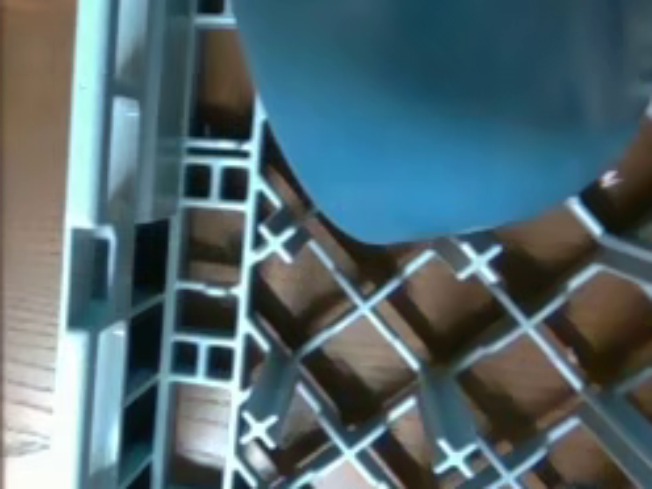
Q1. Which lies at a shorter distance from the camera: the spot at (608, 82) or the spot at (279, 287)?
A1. spot at (608, 82)

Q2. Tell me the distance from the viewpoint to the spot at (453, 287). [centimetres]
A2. 32.8

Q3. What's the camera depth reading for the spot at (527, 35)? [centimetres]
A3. 14.8

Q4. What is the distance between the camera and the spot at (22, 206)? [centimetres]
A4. 33.2

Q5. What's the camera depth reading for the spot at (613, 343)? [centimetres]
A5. 32.8

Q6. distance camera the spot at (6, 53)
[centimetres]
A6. 32.6

